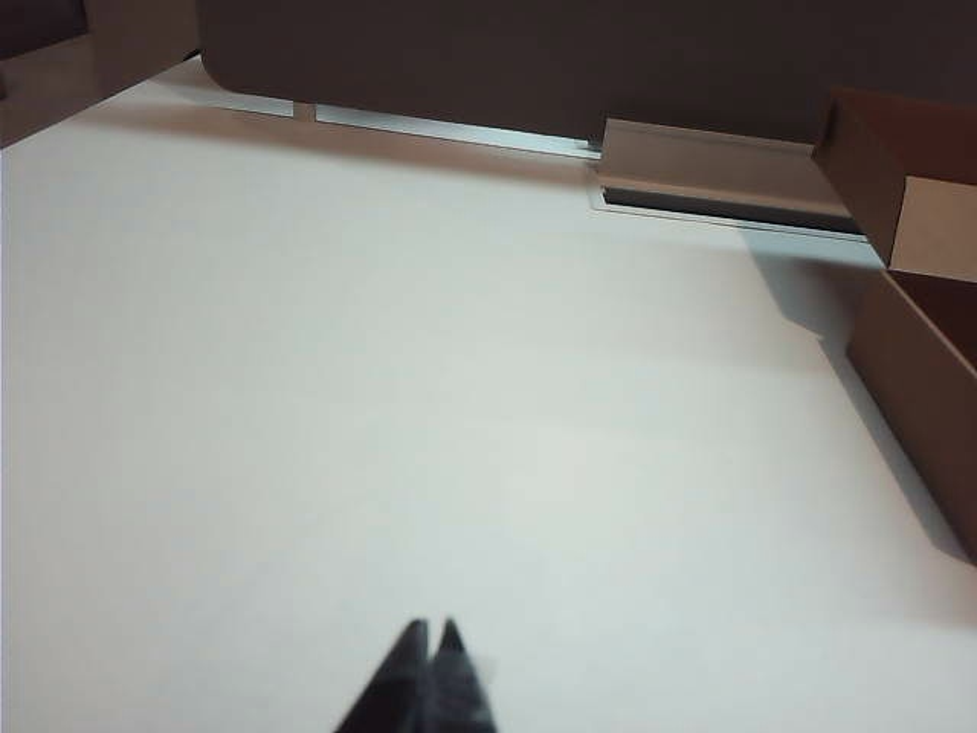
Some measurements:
Prompt: Left or right of the claw is the paper box located at 915,290? Return JSON.
Response: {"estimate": "right"}

Prompt: Looking down the gripper's axis, how far ahead of the tips is the paper box located at 915,290? (in millimetres) Return JSON.
Response: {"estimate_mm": 346}

